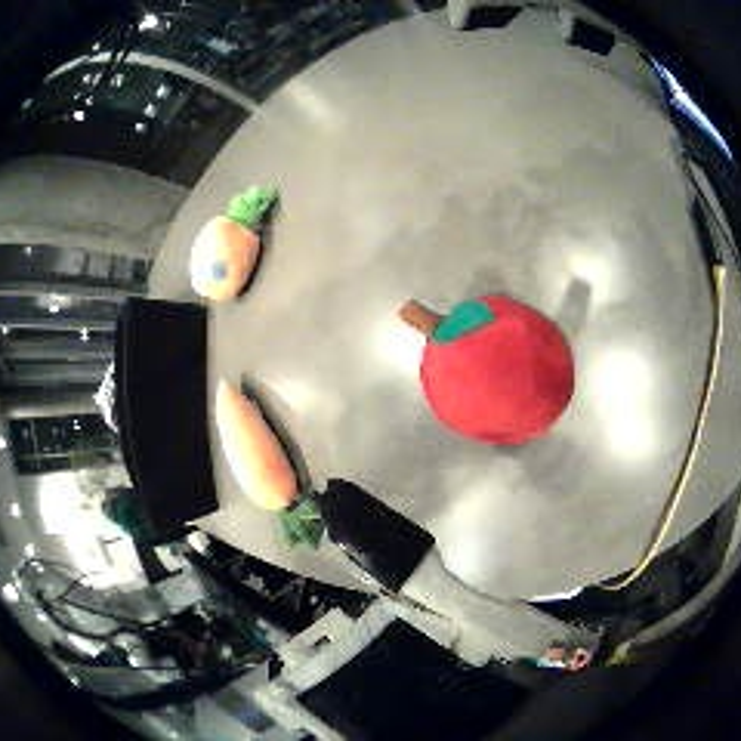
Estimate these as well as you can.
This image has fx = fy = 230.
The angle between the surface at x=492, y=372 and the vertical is 85 degrees.
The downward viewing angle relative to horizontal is 62 degrees.
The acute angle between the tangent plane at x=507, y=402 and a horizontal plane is 27 degrees.
